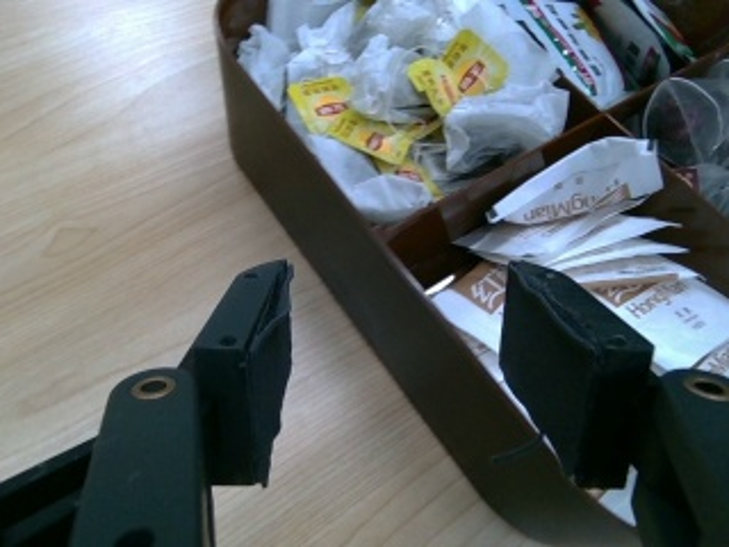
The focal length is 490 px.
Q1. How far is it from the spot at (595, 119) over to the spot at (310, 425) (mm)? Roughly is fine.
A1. About 165 millimeters

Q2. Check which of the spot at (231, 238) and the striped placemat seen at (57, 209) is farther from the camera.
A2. Not in frame

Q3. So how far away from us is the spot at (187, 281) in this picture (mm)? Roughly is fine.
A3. About 198 millimeters

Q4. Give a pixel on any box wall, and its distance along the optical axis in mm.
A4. (349, 263), 170 millimeters

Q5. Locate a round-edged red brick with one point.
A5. Not in the image

